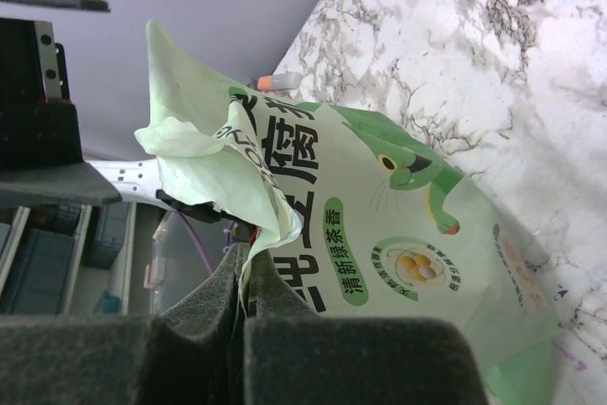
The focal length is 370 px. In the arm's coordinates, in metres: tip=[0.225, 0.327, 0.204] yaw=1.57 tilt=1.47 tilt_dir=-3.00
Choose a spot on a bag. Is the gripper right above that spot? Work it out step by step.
Bag: pixel (386, 238)
Going straight down, the gripper lands at: (498, 312)
Gap right in the image ≈ 0.022 m, after correcting for the viewing angle (in raw pixels, the point is left of the landing spot)
Gap up in the image ≈ 0.013 m
Image right, in the arm's axes = (cos(yaw), sin(yaw)) = (cos(1.57), sin(1.57)) = (0.001, 1.000)
Image up, in the arm's axes = (-sin(yaw), cos(yaw)) = (-1.000, 0.001)
Move = gap right * image right + gap up * image up = 0.022 * (0.001, 1.000) + 0.013 * (-1.000, 0.001) = (-0.013, 0.022) m
Target = tip + move = (0.225, 0.327) + (-0.013, 0.022) = (0.212, 0.349) m
Length of the move = sqrt((-0.013)^2 + 0.022^2) = 0.026 m
Lined up (within 0.02 m)? 0.026 >= 0.02, so no
